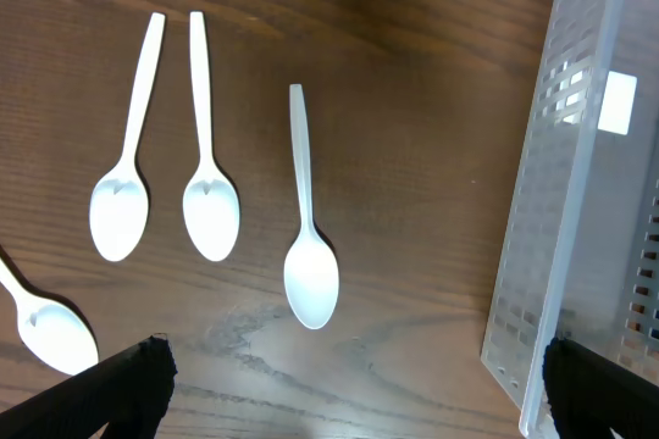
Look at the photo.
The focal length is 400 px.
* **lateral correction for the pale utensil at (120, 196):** Left by 6 inches
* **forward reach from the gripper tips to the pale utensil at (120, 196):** 7 inches
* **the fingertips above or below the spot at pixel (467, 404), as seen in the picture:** Above
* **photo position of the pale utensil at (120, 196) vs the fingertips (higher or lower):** Higher
